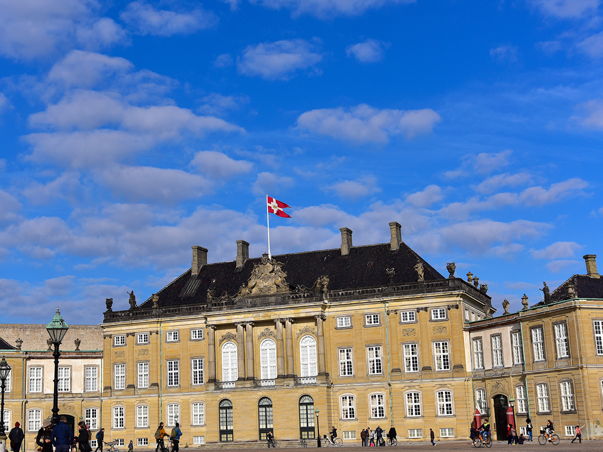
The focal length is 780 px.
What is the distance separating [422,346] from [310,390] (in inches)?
383

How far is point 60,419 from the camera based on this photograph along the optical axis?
71.3ft

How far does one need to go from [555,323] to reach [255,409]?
83.0 feet

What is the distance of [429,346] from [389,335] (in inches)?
130

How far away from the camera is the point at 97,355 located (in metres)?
73.0

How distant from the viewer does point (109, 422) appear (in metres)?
70.1

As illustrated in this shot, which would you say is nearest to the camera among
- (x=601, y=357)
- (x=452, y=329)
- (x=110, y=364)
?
(x=601, y=357)

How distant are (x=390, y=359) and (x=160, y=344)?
2134cm

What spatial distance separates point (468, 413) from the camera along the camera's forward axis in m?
59.0

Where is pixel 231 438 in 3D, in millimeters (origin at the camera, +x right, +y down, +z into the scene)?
(-5928, 17976, 65003)

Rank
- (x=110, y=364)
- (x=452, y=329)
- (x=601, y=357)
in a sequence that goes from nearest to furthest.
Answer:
1. (x=601, y=357)
2. (x=452, y=329)
3. (x=110, y=364)

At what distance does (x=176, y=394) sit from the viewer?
6816 cm

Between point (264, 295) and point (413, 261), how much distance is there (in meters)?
12.9

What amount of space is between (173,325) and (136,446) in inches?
439

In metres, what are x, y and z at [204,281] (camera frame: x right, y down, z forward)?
(-9.32, 5.38, 73.74)

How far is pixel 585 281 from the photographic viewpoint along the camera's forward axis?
181ft

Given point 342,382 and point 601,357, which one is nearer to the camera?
point 601,357

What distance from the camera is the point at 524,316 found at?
5563cm

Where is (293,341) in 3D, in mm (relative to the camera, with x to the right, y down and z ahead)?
(-701, 9724, 65055)

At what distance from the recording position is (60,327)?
102ft

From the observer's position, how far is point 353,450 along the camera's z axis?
147 ft

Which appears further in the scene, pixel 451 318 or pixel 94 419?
pixel 94 419
